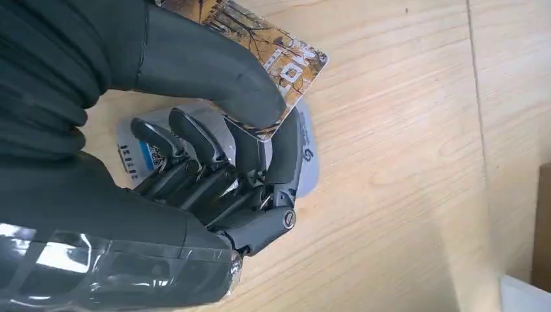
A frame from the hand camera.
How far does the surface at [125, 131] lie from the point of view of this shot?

Roughly 190 millimetres.

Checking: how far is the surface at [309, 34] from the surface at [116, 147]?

~170 millimetres

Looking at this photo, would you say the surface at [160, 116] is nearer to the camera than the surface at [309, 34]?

yep

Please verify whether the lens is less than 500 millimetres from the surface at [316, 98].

yep

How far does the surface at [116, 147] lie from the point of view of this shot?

About 191 millimetres.

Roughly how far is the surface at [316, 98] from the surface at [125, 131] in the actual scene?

151 millimetres

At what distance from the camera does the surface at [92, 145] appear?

Looks like 185 millimetres.

